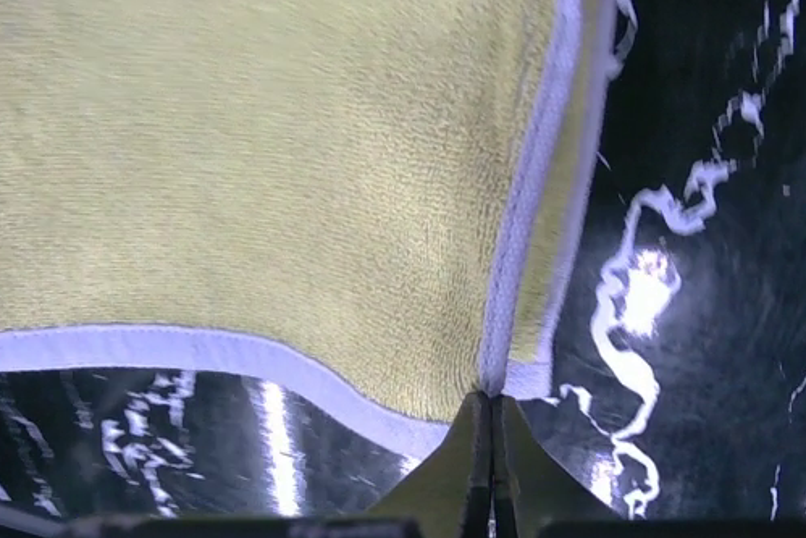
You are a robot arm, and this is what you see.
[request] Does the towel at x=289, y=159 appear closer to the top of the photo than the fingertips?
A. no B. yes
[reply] B
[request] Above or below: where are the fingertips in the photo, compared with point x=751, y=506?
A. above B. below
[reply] A
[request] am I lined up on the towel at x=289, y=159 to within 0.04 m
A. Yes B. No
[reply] B
